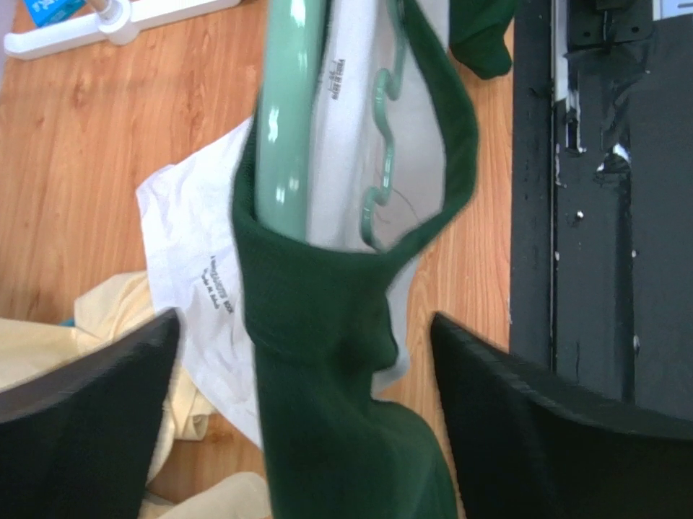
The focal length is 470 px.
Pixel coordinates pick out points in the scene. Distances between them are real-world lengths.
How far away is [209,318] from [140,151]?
0.249 meters

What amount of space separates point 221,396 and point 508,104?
1.370 ft

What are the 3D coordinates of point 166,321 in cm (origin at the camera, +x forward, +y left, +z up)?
(13.3, 5.3, -1.8)

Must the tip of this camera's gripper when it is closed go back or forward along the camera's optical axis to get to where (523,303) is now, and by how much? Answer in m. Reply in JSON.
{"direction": "forward", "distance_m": 0.307}

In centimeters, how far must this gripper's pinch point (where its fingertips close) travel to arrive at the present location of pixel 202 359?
36.8

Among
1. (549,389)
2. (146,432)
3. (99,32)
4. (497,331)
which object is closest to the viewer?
(549,389)

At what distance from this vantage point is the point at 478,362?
0.367 ft

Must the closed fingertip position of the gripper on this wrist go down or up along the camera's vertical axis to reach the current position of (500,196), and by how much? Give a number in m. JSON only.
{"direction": "up", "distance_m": 0.082}

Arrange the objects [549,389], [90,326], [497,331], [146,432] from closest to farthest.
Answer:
[549,389]
[146,432]
[497,331]
[90,326]

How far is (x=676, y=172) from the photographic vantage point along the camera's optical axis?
17.34 inches

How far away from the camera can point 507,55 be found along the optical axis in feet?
1.584

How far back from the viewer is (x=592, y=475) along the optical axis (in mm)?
68

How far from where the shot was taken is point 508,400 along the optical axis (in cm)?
9.5

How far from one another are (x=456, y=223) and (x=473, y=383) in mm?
379

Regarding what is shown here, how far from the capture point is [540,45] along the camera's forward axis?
501mm

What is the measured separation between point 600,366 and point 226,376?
13.88 inches

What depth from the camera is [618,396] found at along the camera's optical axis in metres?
0.419

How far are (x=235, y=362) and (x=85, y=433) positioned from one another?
16.47 inches

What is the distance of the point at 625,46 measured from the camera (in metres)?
0.468

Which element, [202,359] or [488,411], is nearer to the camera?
[488,411]

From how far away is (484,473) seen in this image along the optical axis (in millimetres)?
107

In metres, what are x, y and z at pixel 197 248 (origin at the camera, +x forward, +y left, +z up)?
(0.514, 0.168, 0.012)

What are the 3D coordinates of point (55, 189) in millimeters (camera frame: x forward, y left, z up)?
(598, 393, 95)

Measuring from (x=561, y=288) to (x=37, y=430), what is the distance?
0.451 meters

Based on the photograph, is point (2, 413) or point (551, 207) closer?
point (2, 413)

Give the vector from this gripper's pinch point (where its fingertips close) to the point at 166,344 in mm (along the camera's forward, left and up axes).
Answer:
(-18, 38, -4)

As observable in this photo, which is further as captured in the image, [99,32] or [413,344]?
[99,32]
